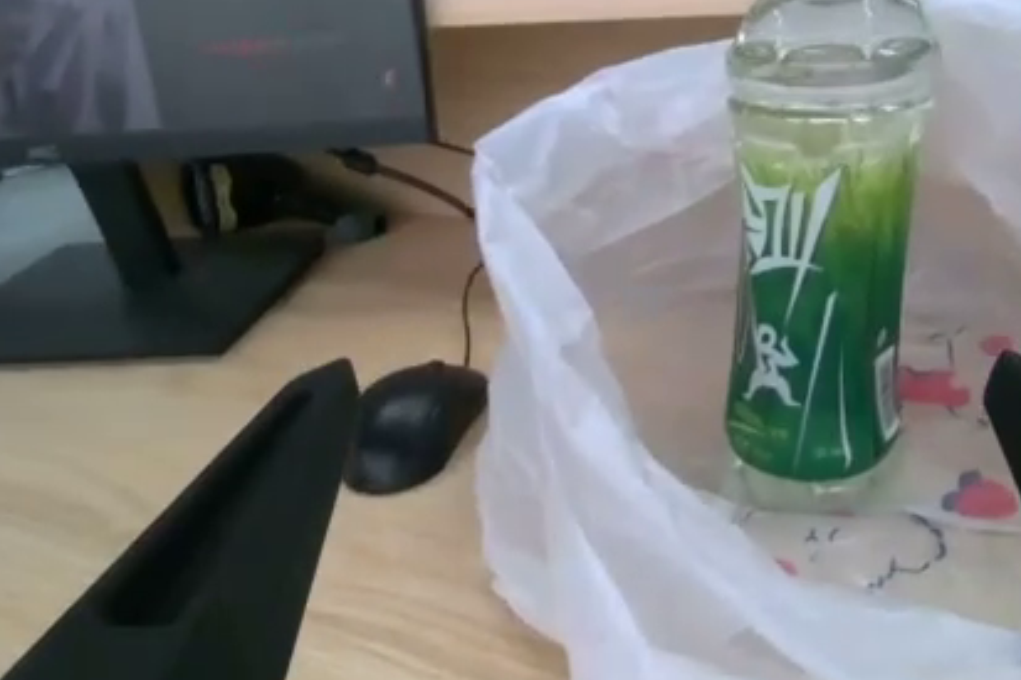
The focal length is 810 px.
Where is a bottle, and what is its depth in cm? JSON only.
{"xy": [824, 265], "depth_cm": 27.9}
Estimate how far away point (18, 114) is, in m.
0.512
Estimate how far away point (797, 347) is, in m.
0.301
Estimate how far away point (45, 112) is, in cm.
50.9
